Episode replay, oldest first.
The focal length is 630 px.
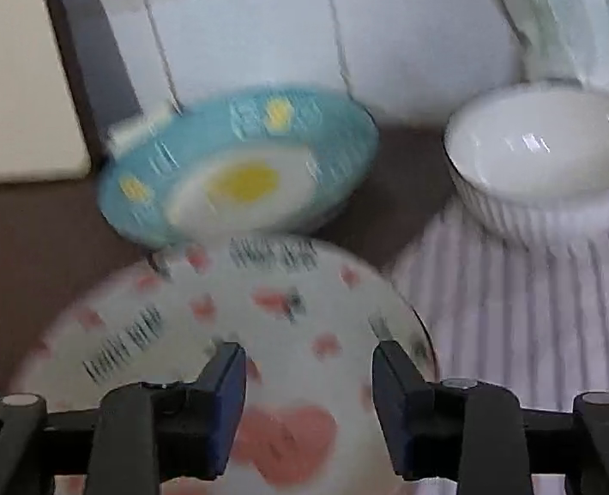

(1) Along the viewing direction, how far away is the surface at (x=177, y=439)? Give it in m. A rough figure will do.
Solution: approximately 0.09 meters
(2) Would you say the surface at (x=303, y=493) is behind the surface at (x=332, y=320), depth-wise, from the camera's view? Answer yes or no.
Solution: no
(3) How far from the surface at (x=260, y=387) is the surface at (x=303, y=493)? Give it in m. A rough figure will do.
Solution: approximately 0.06 meters
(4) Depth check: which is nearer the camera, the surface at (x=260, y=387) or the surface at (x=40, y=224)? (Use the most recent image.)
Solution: the surface at (x=260, y=387)
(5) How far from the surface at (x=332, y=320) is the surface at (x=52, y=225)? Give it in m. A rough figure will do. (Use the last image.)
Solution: approximately 0.28 meters
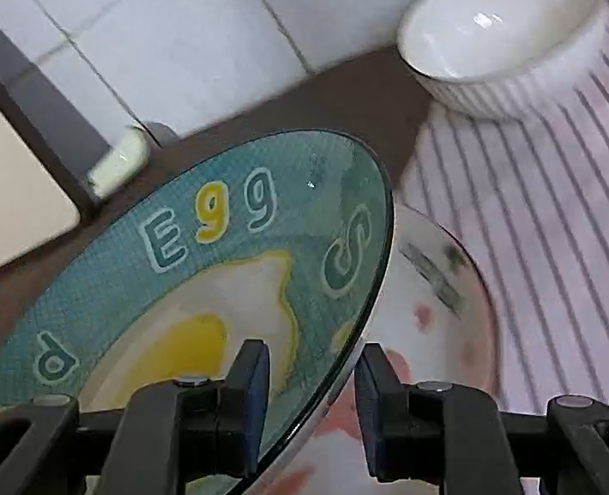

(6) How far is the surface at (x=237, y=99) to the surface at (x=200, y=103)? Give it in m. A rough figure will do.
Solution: approximately 0.03 meters
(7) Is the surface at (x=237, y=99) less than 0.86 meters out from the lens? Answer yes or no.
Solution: yes
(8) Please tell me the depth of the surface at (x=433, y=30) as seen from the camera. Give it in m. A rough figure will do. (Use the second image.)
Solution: approximately 0.36 meters
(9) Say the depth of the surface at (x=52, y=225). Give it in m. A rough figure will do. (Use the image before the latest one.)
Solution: approximately 0.48 meters
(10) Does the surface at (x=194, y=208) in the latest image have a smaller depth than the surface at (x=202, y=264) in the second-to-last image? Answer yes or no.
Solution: yes
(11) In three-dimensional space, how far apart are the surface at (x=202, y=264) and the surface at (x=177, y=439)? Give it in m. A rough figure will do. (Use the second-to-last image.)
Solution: approximately 0.25 meters
